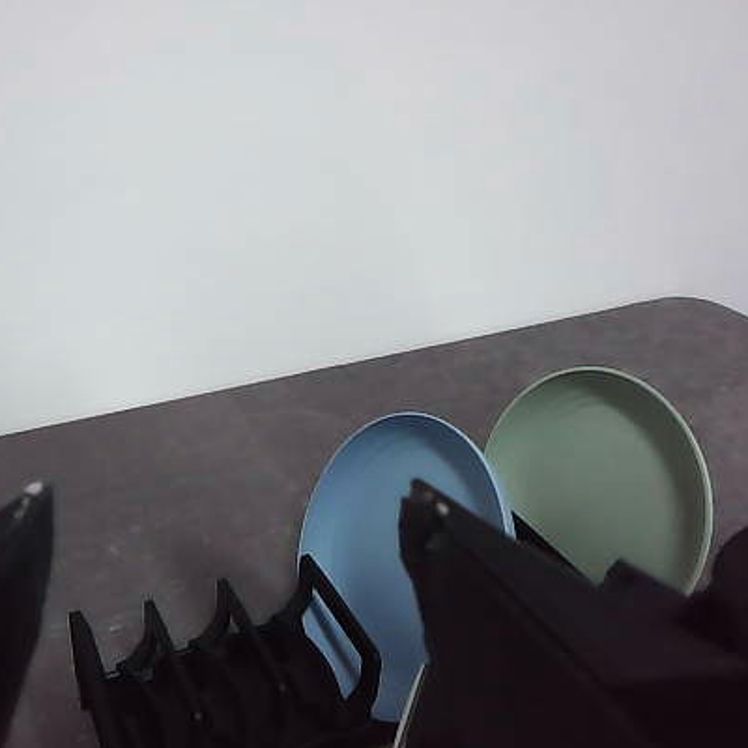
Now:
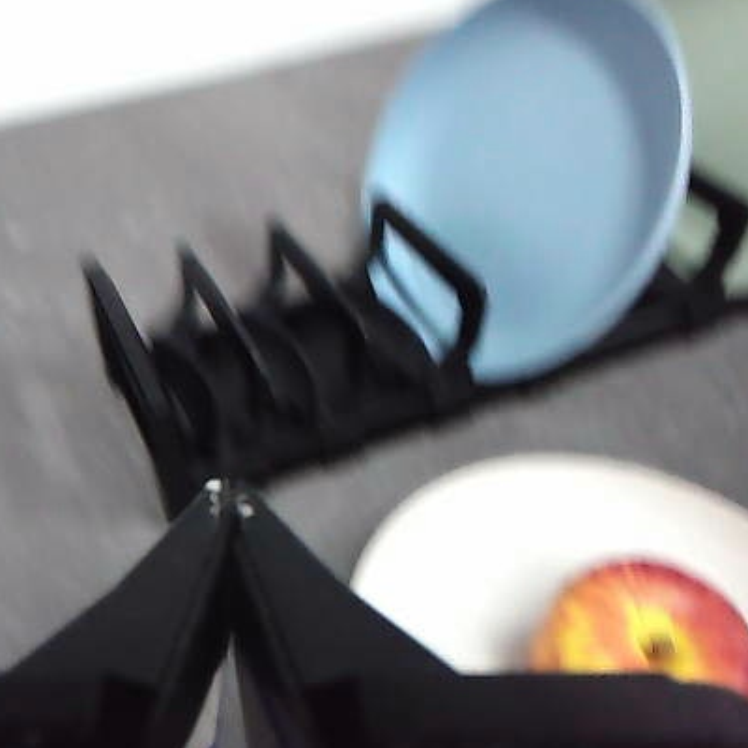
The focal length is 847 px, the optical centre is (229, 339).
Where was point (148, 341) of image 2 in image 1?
[114, 678]
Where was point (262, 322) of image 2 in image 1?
[210, 657]
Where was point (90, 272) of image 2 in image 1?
[72, 615]
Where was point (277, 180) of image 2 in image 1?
[235, 504]
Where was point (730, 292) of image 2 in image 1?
hidden
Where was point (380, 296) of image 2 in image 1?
[307, 632]
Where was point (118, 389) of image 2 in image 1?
[87, 711]
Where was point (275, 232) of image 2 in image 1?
[222, 586]
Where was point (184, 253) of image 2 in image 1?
[147, 600]
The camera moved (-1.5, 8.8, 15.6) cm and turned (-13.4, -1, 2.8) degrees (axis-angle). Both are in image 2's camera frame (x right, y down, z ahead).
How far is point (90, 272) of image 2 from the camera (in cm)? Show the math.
Same point in image 1: (72, 615)
Lens distortion: small
With the camera's turn undone = (72, 615) rotated by (13.4, 1, -2.8) degrees = (103, 414)
Disparity in y = 414 - 272 = 142 px
Pixels from centre = 414 - 339 = 75 px
Depth = (focal length * move down - pixels from centre * move ahead) / disparity = (847 * 8.8 - 75 * 15.6) / 142 = (7453.6 - 1170) / 142 = 6283.6 / 142 = 44.3 cm
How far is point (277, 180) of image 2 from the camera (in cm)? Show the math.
Same point in image 1: (235, 504)
Lens distortion: small
With the camera's turn undone = (235, 504) rotated by (13.4, 1, -2.8) degrees = (253, 303)
Disparity in y = 303 - 180 = 123 px
Pixels from centre = 303 - 339 = -36 px
Depth = (focal length * move down - pixels from centre * move ahead) / disparity = (847 * 8.8 - (-36) * 15.6) / 123 = (7453.6 - (-561.6)) / 123 = 8015.2 / 123 = 65.2 cm
